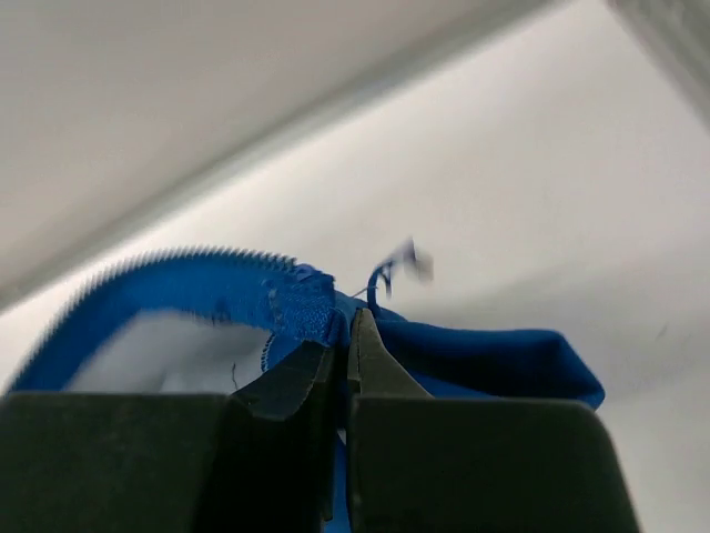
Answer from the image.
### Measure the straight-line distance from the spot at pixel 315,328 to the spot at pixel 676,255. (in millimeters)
395 mm

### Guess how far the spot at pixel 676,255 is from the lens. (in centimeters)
38.1 cm

